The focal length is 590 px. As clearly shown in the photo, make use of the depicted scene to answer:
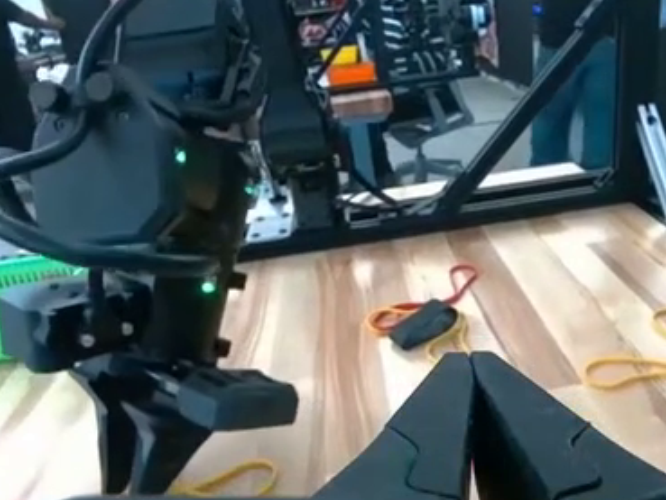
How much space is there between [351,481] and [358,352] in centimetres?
40.5

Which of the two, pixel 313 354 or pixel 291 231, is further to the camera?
pixel 291 231

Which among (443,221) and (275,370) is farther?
(443,221)

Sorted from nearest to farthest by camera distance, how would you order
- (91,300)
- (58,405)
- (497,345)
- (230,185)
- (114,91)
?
(114,91) < (91,300) < (230,185) < (497,345) < (58,405)

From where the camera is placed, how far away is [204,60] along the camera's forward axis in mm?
335

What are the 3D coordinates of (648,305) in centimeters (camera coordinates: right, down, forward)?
(25.6, 4.5, 44.1)

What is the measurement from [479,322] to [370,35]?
5.398 feet

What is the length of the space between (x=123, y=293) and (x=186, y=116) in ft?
0.298

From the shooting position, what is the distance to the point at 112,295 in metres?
0.296

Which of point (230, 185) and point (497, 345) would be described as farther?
point (497, 345)

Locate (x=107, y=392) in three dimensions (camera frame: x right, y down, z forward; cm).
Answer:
(-12.2, 7.9, 33.7)

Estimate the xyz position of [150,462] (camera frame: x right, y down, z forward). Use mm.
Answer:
(-96, 114, 323)

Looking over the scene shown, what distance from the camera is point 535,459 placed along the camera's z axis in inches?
2.45

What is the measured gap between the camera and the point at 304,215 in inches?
26.00

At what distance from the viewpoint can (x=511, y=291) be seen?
50.3 centimetres

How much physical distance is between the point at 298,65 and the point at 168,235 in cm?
34.5

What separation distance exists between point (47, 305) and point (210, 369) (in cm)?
7.8

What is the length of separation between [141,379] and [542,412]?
285 mm

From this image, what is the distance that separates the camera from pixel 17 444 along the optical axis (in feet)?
1.423

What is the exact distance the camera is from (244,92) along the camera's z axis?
1.057ft

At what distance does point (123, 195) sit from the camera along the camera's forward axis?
258 mm

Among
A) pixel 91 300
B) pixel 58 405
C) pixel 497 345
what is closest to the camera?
pixel 91 300

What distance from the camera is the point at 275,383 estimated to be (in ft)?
0.990
